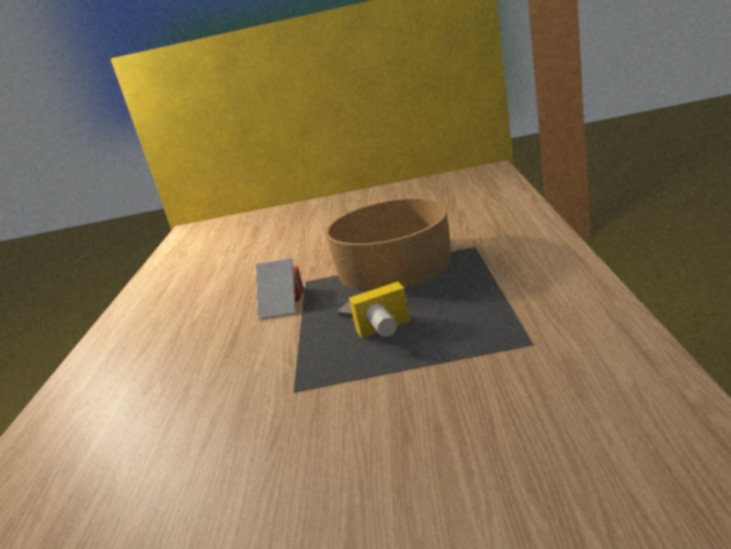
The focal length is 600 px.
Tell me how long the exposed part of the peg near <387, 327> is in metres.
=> 0.04
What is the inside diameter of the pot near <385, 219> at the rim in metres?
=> 0.18
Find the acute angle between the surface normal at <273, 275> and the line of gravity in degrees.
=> 46
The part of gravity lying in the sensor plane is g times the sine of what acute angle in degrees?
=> 66
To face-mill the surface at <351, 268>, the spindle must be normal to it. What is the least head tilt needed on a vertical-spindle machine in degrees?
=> 86
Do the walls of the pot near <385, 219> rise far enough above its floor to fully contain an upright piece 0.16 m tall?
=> no
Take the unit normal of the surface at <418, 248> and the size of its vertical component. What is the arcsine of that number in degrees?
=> 2
